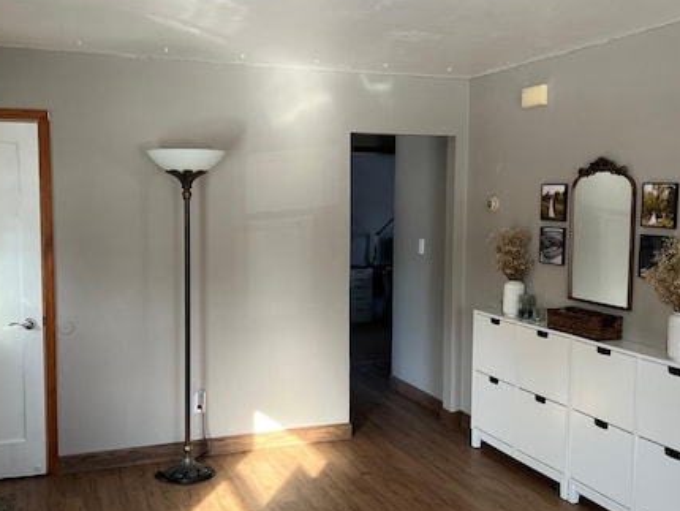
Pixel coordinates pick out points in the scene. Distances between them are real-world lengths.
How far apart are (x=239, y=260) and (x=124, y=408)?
112 cm

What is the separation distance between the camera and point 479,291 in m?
5.12

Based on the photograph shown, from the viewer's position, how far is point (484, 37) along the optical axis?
3.92 metres

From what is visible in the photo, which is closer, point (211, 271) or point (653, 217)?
point (653, 217)

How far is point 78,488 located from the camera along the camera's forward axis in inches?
166

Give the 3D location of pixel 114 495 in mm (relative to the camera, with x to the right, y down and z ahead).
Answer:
(-1214, 1295, 4126)

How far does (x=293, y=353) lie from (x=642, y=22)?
2762 mm

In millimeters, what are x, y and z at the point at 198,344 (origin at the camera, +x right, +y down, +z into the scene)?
(-863, 540, 4685)

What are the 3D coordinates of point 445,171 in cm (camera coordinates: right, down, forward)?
(75, -60, 551)

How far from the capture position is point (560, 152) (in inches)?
173

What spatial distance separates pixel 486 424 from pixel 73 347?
2.53m

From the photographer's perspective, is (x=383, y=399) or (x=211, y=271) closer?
(x=211, y=271)

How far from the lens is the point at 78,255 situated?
4356mm

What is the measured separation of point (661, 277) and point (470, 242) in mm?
1897

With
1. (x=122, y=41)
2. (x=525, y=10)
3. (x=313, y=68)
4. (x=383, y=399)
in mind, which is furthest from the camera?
(x=383, y=399)

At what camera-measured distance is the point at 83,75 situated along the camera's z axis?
4.31 m

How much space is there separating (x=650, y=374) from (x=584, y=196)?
1.11 meters

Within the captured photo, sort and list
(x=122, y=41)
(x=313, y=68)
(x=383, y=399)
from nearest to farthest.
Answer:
(x=122, y=41), (x=313, y=68), (x=383, y=399)

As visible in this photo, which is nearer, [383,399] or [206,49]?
[206,49]

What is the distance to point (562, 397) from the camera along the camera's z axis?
4106 millimetres

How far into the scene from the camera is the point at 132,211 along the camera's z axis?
4456 mm

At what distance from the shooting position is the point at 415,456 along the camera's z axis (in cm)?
480

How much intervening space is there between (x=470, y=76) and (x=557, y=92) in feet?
2.90
